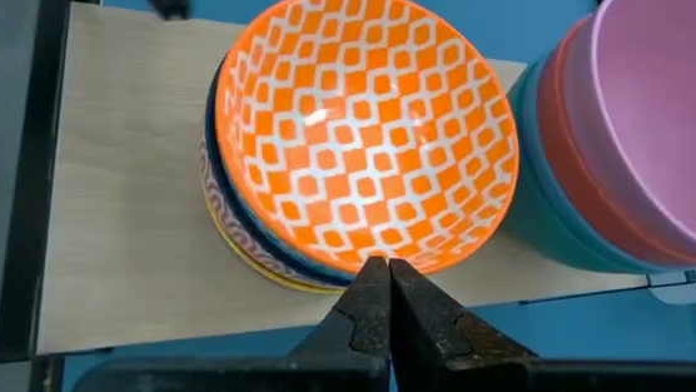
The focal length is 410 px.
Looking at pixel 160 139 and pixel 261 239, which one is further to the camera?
pixel 160 139

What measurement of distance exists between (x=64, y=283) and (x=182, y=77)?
5.10 inches

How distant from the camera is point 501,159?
0.184m

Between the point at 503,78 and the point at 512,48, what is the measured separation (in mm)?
288

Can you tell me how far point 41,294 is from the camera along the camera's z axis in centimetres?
18.8

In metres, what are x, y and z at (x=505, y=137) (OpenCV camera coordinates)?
(0.072, -0.027, 0.185)

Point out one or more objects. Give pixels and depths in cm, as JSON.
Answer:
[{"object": "orange-and-white checked bowl", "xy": [358, 130], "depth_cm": 21.0}, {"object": "teal bowl", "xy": [560, 223], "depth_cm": 21.5}, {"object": "pink bowl", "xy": [665, 117], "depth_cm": 26.9}]

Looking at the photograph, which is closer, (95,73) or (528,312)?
(95,73)

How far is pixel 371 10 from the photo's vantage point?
0.604 ft

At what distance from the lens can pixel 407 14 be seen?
0.609 feet

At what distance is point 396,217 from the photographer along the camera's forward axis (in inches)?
7.74

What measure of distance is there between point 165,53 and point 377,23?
0.136 metres

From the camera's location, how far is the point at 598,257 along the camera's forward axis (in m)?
0.215

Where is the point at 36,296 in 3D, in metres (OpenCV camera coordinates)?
(-0.147, 0.047, 0.187)

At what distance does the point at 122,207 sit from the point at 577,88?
0.767 ft

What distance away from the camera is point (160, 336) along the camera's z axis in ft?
0.645

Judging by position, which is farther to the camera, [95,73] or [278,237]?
[95,73]

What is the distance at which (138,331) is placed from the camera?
0.195 meters
